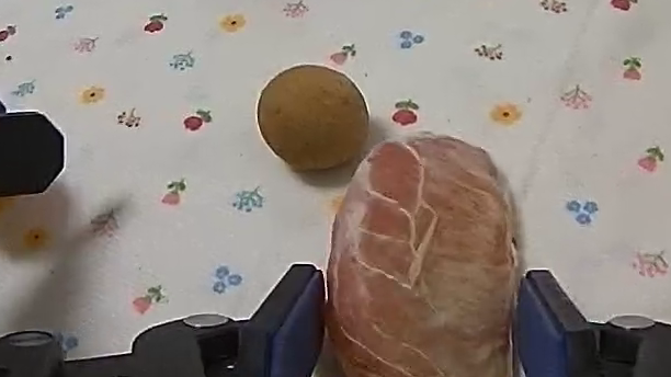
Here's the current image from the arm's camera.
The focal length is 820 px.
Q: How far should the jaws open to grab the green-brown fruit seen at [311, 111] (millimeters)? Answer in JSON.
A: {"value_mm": 26}
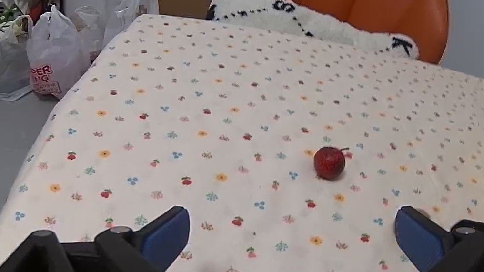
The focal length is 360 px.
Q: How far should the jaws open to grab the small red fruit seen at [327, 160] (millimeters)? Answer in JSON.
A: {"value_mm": 25}
